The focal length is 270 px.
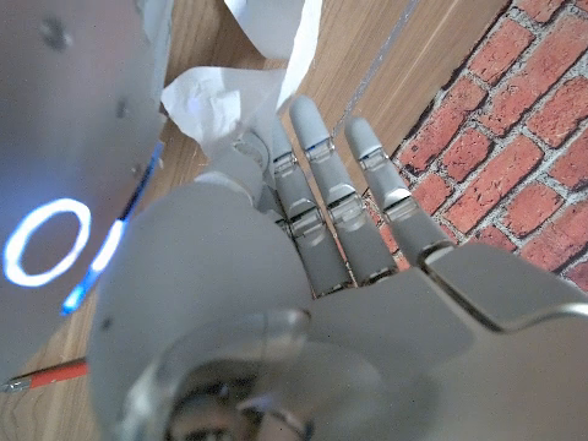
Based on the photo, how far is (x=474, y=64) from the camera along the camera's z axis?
435 millimetres

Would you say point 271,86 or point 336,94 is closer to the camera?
point 271,86

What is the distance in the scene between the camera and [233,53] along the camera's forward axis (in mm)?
184

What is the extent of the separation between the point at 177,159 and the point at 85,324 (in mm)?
189

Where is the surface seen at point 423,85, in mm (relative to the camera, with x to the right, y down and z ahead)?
(182, -174, 380)

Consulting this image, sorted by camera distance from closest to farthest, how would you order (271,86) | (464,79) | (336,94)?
1. (271,86)
2. (336,94)
3. (464,79)

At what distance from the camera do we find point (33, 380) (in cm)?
27.6

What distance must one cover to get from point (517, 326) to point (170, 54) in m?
0.190

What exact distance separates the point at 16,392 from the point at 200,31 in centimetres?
35.8

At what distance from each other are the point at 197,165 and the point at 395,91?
26.0cm

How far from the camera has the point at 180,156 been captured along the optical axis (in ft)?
0.697

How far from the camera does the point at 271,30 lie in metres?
0.164

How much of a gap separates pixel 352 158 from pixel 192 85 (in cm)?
27.6

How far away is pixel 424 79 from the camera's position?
14.57 inches

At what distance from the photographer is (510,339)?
0.164 ft

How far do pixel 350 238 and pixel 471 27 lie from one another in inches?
15.86

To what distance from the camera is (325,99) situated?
0.894 feet

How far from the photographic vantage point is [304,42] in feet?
0.471

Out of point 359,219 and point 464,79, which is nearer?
point 359,219

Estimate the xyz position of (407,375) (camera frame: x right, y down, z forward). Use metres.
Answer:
(0.022, 0.027, 0.050)

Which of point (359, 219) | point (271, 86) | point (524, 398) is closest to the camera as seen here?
point (524, 398)

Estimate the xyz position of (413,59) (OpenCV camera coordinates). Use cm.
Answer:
(14.2, -17.5, 32.2)

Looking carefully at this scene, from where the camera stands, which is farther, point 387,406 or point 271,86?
point 271,86
